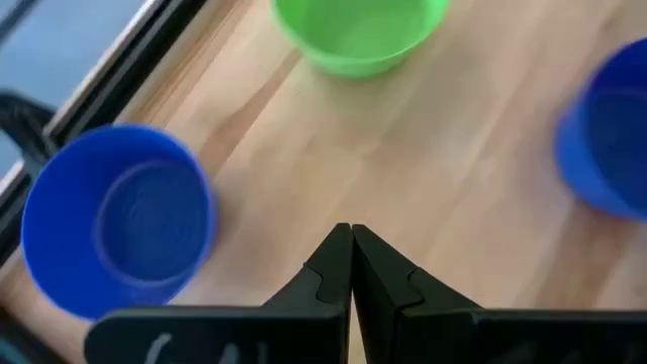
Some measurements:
So how far away from us is the purple bowl near [115, 218] in this picture? [cm] Answer in a sentence.
=> The camera depth at the purple bowl near [115, 218] is 24.4 centimetres.
Distance of the point at [169, 287] from the lens? [cm] Answer in a sentence.
=> The point at [169, 287] lies at roughly 23.0 centimetres from the camera.
What's the range from the camera to the point at [603, 134]? [cm] Answer in a sentence.
=> The estimated depth of the point at [603, 134] from the camera is 23.2 centimetres.
what is distance between the purple bowl near [115, 218] and the point at [169, 287]
[cm] Answer in a sentence.
=> The distance from the purple bowl near [115, 218] to the point at [169, 287] is 6.8 centimetres.
